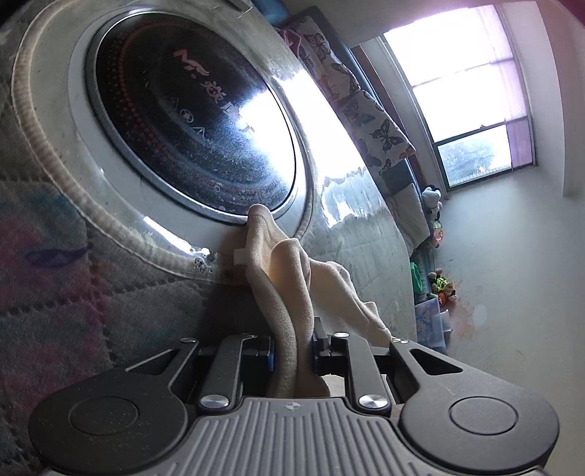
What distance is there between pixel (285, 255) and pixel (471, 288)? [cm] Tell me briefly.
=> Looks like 258.7 centimetres.
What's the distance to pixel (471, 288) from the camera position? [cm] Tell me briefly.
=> Pixel (471, 288) sits about 213.1 centimetres away.
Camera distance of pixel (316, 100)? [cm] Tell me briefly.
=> Somewhere near 41.9 centimetres.
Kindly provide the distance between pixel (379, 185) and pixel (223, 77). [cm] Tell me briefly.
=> The distance is about 204.3 centimetres.
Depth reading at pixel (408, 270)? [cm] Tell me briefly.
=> Approximately 68.0 centimetres.
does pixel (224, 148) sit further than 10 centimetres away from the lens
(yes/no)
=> Yes.
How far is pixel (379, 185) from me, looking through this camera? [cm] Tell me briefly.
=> That's 206.6 centimetres.
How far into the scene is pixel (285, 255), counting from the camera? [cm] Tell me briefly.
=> It's 15.9 centimetres away.
